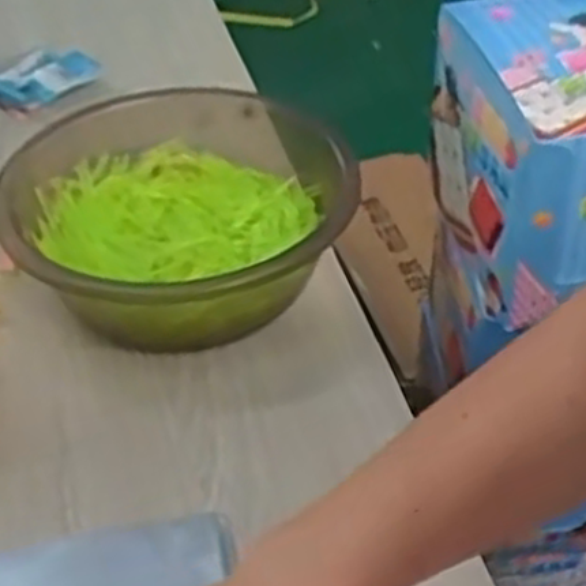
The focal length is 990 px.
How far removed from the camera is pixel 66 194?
681 millimetres

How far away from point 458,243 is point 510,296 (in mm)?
99

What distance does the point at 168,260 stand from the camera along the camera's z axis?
632 millimetres

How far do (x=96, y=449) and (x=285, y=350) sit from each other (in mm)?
134

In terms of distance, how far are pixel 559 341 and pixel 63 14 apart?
3.526ft

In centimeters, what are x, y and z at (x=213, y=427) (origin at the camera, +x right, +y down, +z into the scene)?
(-4.6, 7.7, 56.5)

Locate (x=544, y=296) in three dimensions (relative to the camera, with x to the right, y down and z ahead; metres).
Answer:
(0.147, 0.003, 0.591)

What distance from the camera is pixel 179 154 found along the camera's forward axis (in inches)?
28.62

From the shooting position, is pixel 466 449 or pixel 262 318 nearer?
pixel 466 449

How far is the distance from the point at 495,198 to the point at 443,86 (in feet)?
0.381

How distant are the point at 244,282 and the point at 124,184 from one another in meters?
0.182

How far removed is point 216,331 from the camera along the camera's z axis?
0.609 metres

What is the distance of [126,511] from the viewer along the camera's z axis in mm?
530

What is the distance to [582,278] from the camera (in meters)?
0.587

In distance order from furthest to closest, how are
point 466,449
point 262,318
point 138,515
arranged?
point 262,318 > point 138,515 > point 466,449

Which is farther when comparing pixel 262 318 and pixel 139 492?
pixel 262 318

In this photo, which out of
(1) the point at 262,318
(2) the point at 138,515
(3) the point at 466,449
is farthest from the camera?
(1) the point at 262,318

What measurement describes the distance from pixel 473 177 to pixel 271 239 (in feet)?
0.432

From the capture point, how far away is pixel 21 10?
128.5 cm

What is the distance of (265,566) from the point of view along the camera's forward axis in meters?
0.349

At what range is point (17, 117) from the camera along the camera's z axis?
86.5 centimetres

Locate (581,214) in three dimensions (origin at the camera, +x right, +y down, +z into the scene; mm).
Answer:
(158, -41, 558)
